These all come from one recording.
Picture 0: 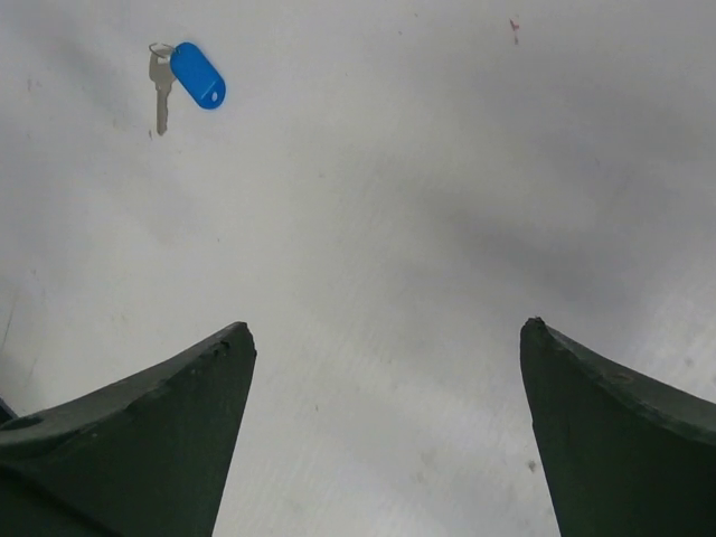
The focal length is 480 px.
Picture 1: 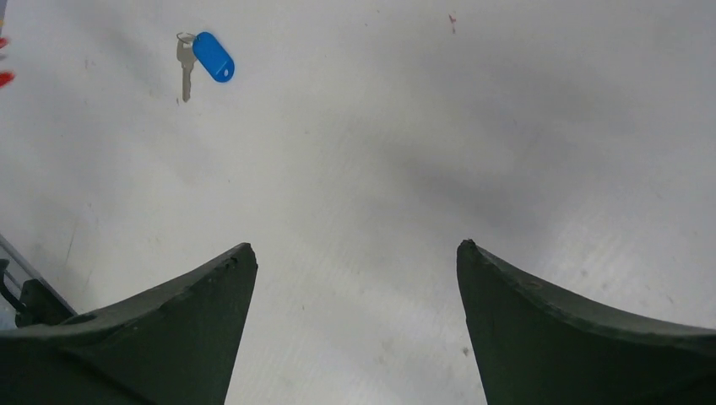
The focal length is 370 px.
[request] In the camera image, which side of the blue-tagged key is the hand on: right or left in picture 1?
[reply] Right.
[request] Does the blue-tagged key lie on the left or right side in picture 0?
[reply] Left.
